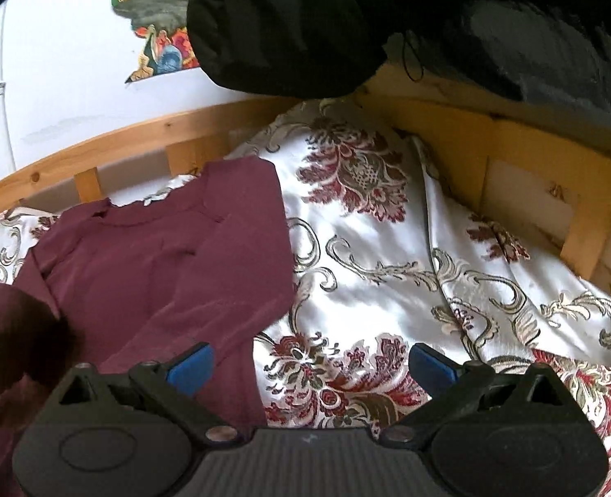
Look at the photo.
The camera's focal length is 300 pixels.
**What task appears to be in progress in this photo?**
The gripper appears to be in use for handling or folding a maroon garment.

**depth of the white satin bedspread seen at (x=391, y=283)**
11.5 inches

**what depth is the spot at pixel (x=178, y=377) at**
3.6 inches

**Can you tell how far the spot at pixel (x=481, y=40) is from the camera?**
8.1 inches

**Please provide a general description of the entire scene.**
A maroon garment lies on shiny white fabric decorated with red floral motifs and scrolling patterns. Behind it are a light wooden rail and a pale wall with a colorful picture, while dark, bulky material hangs overhead. The black jaws of a gripper, fitted with blue pads, extend into the foreground.

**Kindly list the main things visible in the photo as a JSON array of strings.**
["maroon garment", "white fabric with floral patterns", "wooden rail", "black gripper with blue pads", "dark hanging material", "colorful picture", "pale wall"]

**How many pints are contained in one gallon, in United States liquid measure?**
Eight pints.

**Compare the depth of the spot at pixel (x=298, y=83) and the spot at pixel (x=481, y=300); which is closer to the camera?**
The spot at pixel (x=481, y=300)

